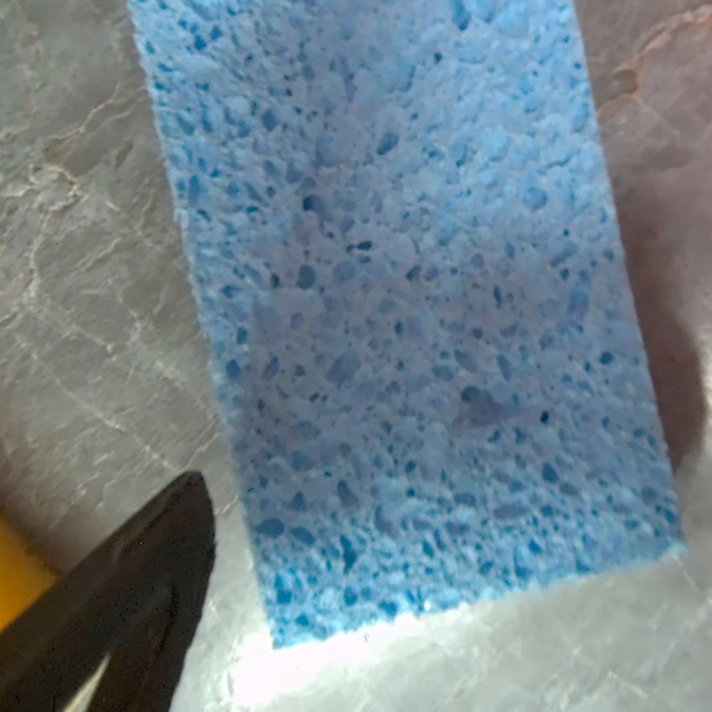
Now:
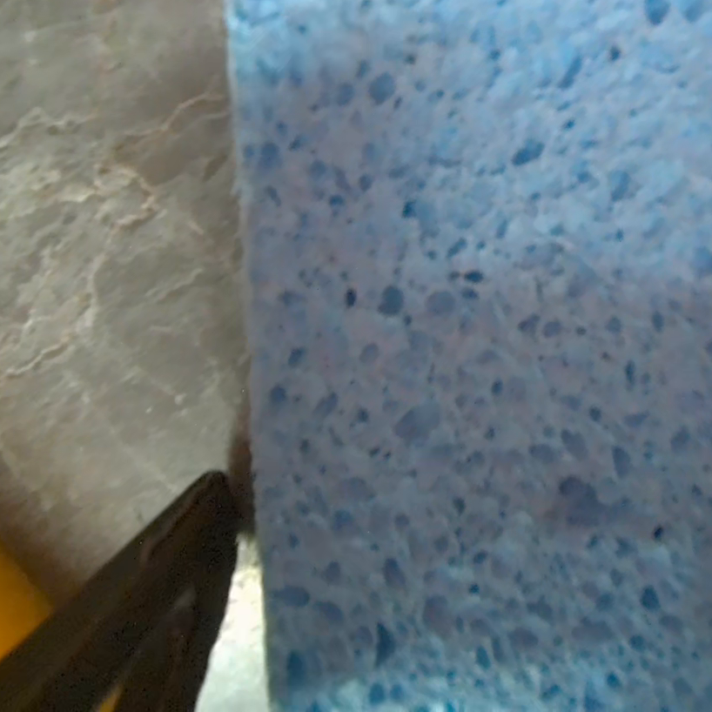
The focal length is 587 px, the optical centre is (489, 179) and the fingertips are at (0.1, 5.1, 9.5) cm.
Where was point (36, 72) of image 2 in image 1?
out of view
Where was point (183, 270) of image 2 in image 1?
[104, 241]
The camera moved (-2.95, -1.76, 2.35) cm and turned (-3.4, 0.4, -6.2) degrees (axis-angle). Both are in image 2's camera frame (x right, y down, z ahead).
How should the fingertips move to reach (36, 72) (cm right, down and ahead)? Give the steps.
Same point in image 1: out of view, so can't triangulate
Estimated depth: about 9.3 cm
Right of the camera = (x - centre x) * depth / focal length = (36 - 489) * 9.3 / 587 = -7.2 cm
Down from the camera = (y - centre y) * depth / focal length = (72 - 179) * 9.3 / 587 = -1.7 cm
Offset = (right, down, depth) - fingertips = (-7.2, -1.7, 9.3) - (0.1, 5.1, 9.5) = (-7.3, -6.8, -0.2) cm
Would the fingertips close on that exact spot? no
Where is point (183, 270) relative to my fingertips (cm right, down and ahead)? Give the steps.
Same point in image 1: (104, 241)
Lens distortion: small
Without the rotation = (104, 241) rotated by (3.4, -0.4, 6.2) degrees = (96, 164)
Disparity in y = 164 - 270 = -106 px
Pixels from centre = 164 - 179 = -15 px
Depth = (focal length * move down - pixels from centre * move ahead) / disparity = (587 * (-1.76) - (-15) * 2.35) / (-106) = (-1033.12 - (-35.25)) / (-106) = -997.87 / (-106) = 9.4 cm
Right of the camera = (x - centre x) * depth / focal length = (183 - 489) * 9.4 / 587 = -4.9 cm
Down from the camera = (y - centre y) * depth / focal length = (270 - 179) * 9.4 / 587 = 1.5 cm
Offset = (right, down, depth) - fingertips = (-4.9, 1.5, 9.4) - (0.1, 5.1, 9.5) = (-5.0, -3.6, -0.1) cm
Would the fingertips close on that exact spot? no
